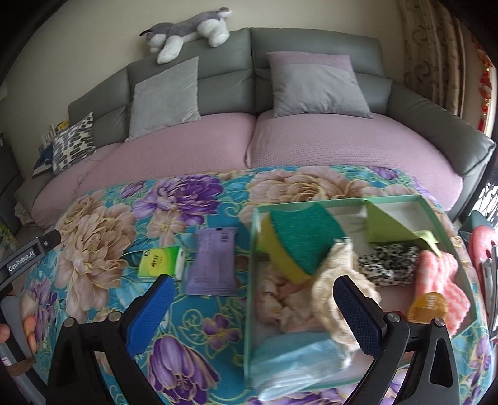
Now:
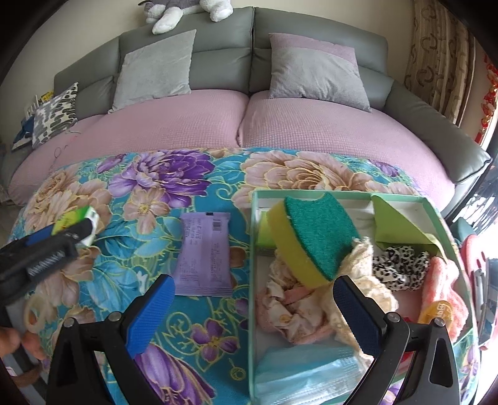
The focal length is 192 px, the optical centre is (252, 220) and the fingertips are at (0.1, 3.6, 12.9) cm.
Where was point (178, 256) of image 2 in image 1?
[192, 264]
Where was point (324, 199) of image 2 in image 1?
[311, 209]
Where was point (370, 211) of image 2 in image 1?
[363, 215]
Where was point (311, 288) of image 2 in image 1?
[297, 283]
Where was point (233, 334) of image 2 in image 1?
[237, 326]
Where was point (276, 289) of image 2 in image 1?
[270, 286]
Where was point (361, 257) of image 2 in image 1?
[339, 254]
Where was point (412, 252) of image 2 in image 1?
[401, 248]
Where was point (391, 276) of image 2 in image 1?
[375, 272]
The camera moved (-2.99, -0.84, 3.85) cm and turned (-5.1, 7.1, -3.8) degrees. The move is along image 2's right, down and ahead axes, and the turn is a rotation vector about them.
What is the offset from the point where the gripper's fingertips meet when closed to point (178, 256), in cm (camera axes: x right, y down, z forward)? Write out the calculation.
In image 1: (192, 264)
Lens distortion: too large to triangulate
Depth: about 18.8 cm
Right of the camera: about -7.8 cm
Down from the camera: about 3.8 cm
From the fingertips = (right, down, depth) - fingertips = (-7.8, 3.8, 18.8) - (0.1, 3.6, 12.9) = (-7.9, 0.2, 5.9) cm
Between the fingers? no
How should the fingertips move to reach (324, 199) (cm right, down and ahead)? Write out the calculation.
In image 1: (311, 209)
Lens distortion: small
With the camera's turn undone = (311, 209) rotated by (5.1, -7.1, 3.8) degrees = (287, 195)
Shift in x = 287 - 324 = -37 px
Pixels from centre = 287 - 252 = 35 px
Depth = (focal length * move right - pixels from centre * move ahead) / shift = (192 * (-2.99) - 35 * 3.85) / (-37) = (-574.08 - 134.75) / (-37) = -708.83 / (-37) = 19.2 cm
Right of the camera: about 7.6 cm
Down from the camera: about -2.1 cm
From the fingertips = (right, down, depth) - fingertips = (7.6, -2.1, 19.2) - (0.1, 3.6, 12.9) = (7.5, -5.7, 6.3) cm
Between the fingers? no
